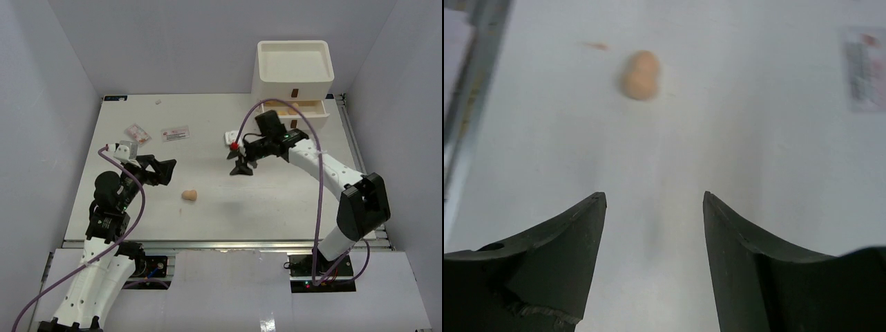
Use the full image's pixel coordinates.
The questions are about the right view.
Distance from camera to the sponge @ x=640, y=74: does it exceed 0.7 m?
no
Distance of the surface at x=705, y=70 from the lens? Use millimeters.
352 mm
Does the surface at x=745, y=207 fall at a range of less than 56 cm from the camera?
yes
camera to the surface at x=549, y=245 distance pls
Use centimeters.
8.0 cm
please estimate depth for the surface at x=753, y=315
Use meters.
0.070 m
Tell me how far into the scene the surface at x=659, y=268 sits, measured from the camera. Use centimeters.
30.9 cm
